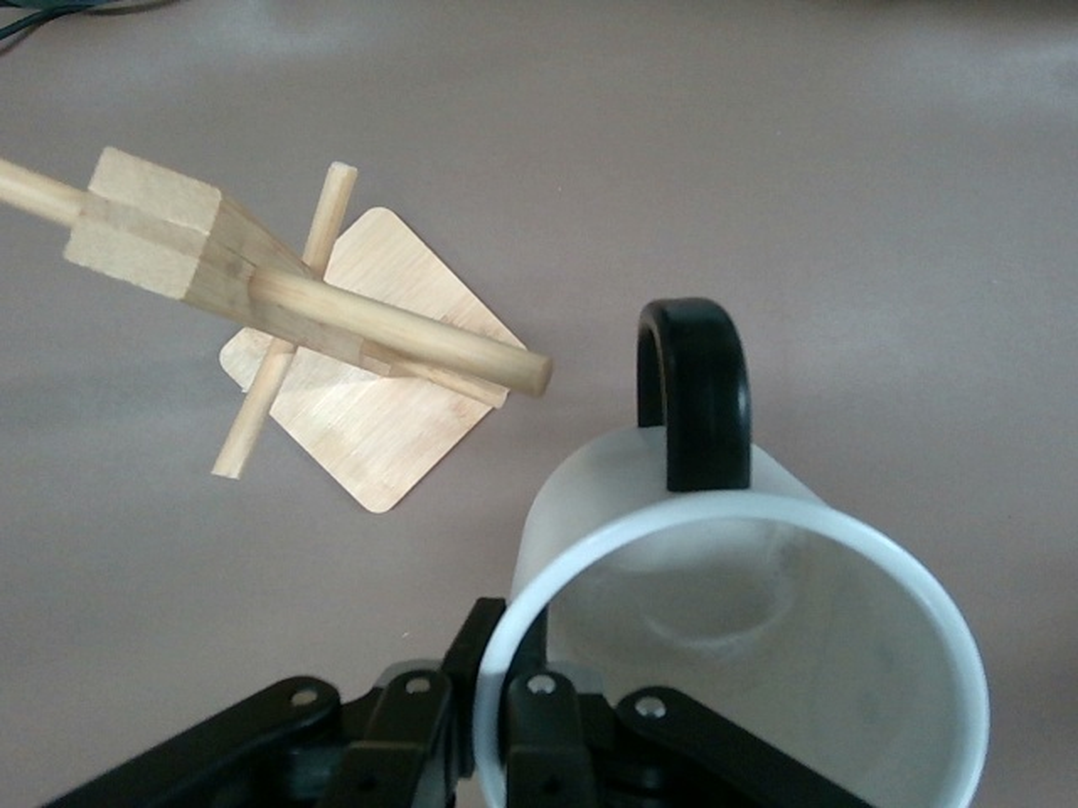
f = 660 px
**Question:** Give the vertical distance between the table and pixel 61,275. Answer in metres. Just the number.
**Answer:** 0.000

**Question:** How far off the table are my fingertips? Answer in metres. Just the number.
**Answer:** 0.316

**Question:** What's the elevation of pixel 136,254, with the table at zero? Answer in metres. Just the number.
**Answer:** 0.341

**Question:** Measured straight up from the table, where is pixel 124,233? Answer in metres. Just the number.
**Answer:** 0.343

